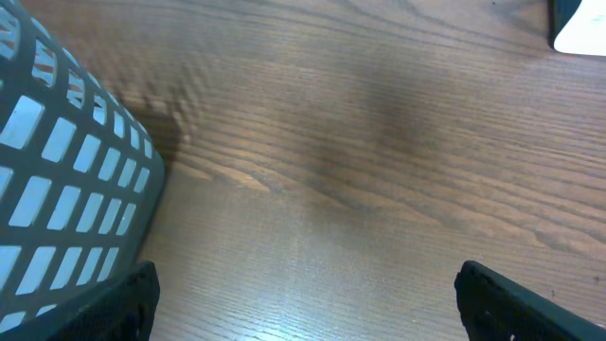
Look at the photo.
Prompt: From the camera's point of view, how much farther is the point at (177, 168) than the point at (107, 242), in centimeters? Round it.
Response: 9

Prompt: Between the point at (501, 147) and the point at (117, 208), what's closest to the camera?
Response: point at (117, 208)

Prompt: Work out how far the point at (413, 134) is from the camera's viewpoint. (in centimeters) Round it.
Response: 31

